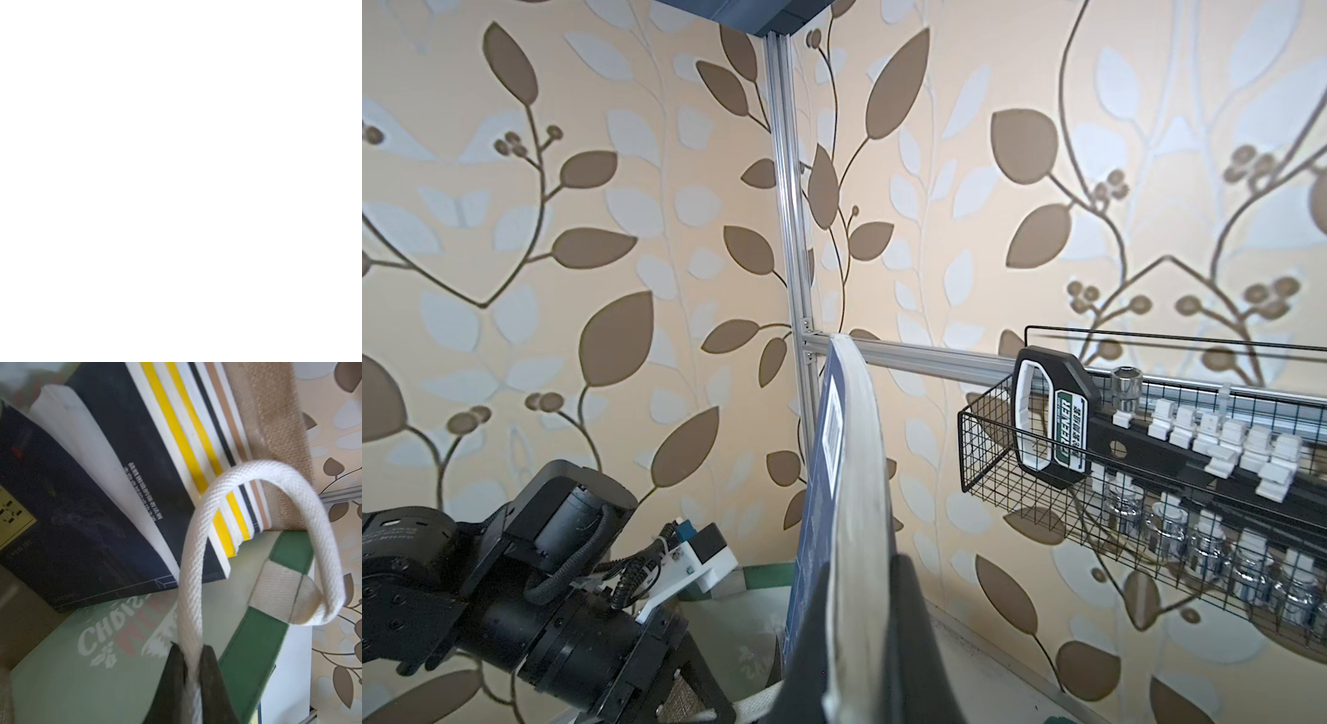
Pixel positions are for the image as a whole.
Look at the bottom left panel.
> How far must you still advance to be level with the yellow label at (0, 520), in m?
0.089 m
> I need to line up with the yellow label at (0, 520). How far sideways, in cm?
15.3 cm to the left
